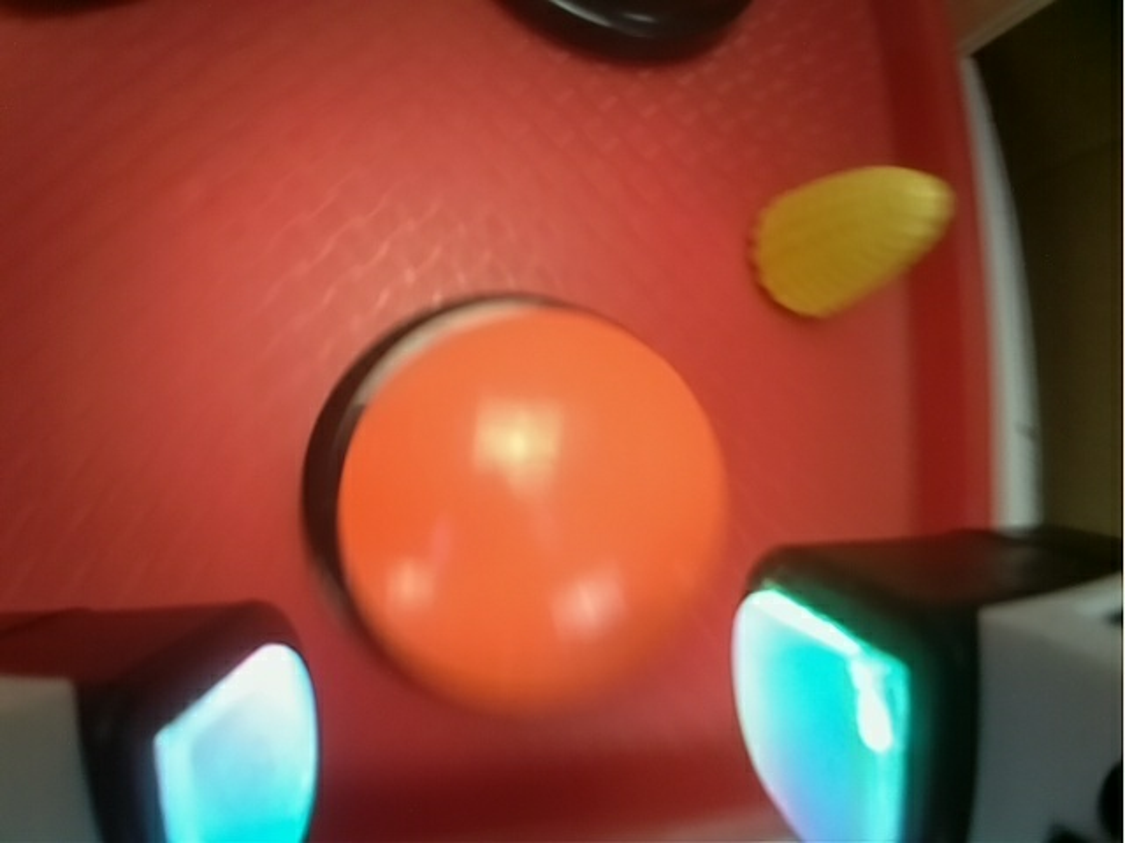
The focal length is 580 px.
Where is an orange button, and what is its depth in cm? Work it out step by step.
Pixel: (533, 501)
Endpoints: (454, 697), (604, 322)
Size in the image = √((604 − 454)² + (697 − 322)²) = 404 px
True size ≈ 7.1 cm
Distance = focal length × true size / size in the image = 580 × 7.1 / 404 = 10.2 cm
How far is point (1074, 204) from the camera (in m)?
0.172
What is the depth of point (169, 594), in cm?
11.2
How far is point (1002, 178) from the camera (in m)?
0.186
